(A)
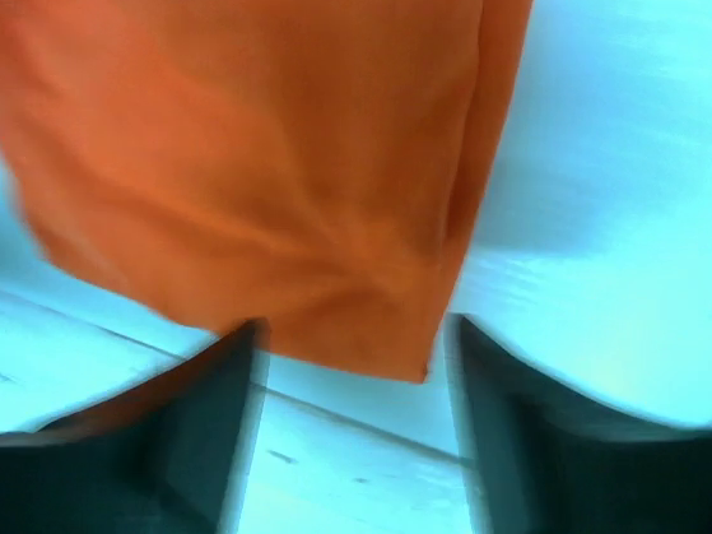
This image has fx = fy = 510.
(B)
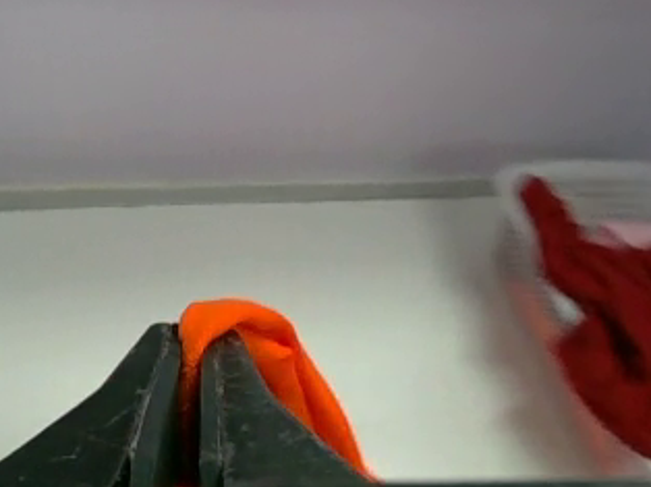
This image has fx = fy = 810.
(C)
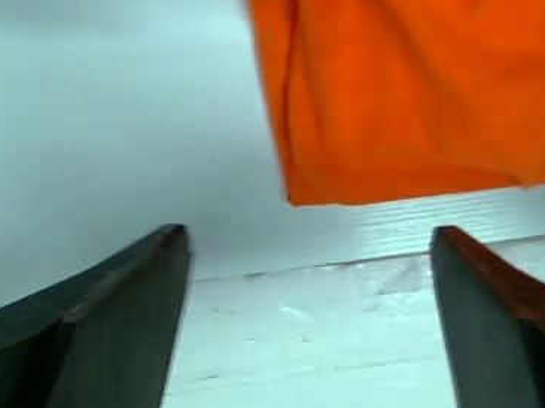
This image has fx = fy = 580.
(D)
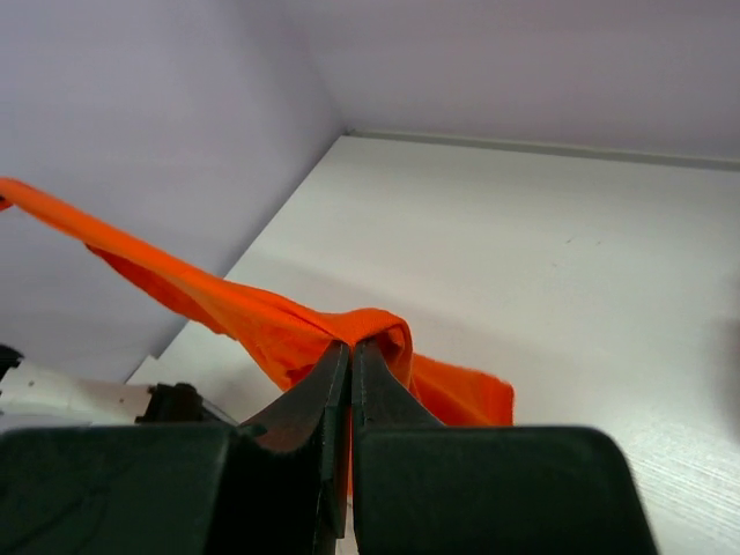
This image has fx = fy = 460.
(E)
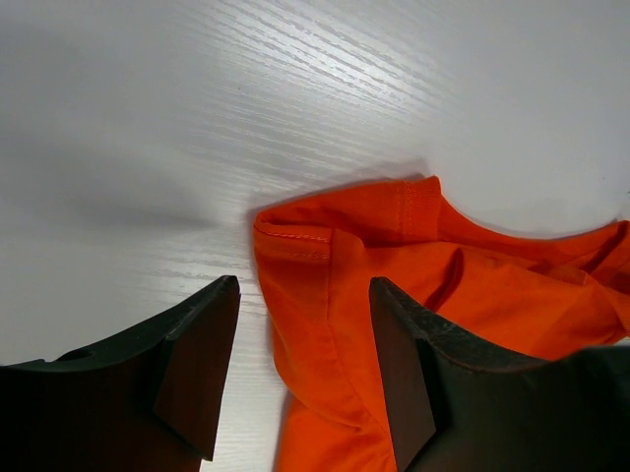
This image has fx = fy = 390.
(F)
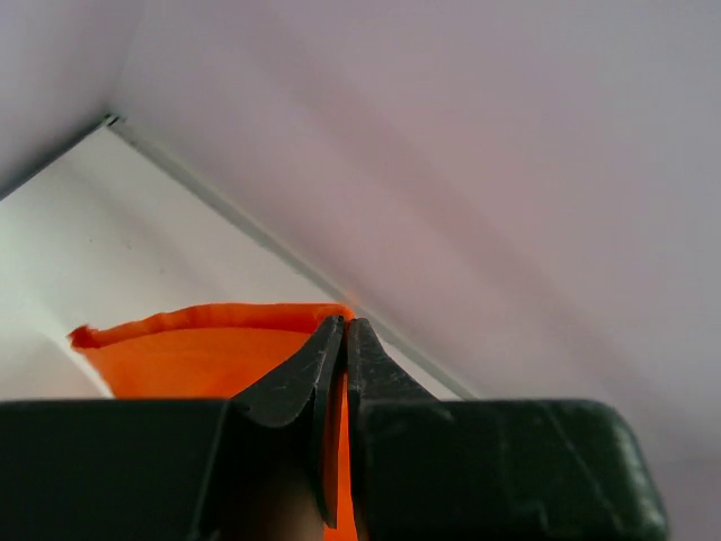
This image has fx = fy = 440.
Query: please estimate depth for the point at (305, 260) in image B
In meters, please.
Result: 0.83 meters
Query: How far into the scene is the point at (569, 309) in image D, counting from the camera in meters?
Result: 0.65 meters
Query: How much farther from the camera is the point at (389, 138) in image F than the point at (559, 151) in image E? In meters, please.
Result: 0.34 meters
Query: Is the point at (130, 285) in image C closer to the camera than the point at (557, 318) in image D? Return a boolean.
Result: true
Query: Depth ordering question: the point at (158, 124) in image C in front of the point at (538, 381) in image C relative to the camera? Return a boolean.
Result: false
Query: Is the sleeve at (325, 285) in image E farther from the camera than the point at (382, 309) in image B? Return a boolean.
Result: false
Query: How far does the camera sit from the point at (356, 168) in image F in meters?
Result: 0.61 meters
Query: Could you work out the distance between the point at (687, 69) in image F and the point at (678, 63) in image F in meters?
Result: 0.01 meters
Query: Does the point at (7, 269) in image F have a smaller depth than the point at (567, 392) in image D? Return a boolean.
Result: true
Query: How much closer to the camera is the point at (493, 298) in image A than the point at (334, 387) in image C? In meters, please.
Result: 0.17 meters
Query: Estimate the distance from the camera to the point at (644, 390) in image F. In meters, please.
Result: 0.77 meters
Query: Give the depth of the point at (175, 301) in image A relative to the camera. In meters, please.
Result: 0.23 meters
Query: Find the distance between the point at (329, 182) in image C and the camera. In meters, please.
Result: 0.24 meters
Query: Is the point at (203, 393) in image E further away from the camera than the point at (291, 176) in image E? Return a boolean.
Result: false
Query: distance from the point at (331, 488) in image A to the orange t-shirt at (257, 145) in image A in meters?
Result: 0.20 meters
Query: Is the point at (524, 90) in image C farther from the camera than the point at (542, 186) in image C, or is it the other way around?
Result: the point at (542, 186) in image C
